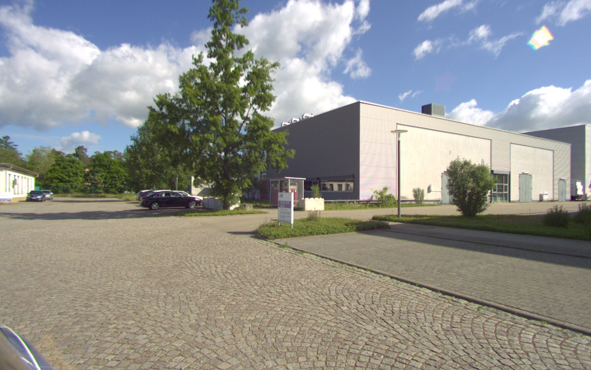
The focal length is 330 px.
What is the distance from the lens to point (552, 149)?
156ft

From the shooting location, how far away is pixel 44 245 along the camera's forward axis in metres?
8.66

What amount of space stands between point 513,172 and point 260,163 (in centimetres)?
3596

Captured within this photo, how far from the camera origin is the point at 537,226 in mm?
10479

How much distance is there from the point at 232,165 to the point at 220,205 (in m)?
2.53

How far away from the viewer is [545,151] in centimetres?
4662

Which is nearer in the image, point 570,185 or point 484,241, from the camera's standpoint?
point 484,241

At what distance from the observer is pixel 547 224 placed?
36.7 ft

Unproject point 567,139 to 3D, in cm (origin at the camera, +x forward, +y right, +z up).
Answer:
(5603, 4561, 740)

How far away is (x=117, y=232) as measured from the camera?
11362mm

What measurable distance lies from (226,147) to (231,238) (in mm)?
11795

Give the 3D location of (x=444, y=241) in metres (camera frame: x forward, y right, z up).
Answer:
(8.68, 3.90, -1.43)

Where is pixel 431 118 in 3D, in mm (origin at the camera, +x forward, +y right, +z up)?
(33050, 13535, 6405)

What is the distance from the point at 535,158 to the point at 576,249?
152 ft

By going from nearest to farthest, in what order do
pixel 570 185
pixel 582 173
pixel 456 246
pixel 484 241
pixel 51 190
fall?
pixel 456 246 → pixel 484 241 → pixel 570 185 → pixel 582 173 → pixel 51 190

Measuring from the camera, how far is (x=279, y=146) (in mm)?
21507

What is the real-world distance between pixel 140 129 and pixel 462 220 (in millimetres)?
41477

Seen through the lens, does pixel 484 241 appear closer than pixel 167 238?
Yes

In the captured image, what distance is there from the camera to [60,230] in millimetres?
11799

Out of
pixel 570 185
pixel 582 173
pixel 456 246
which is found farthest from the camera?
pixel 582 173

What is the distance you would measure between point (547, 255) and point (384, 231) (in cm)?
471

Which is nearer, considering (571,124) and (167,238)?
(167,238)

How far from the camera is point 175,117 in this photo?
19.6m
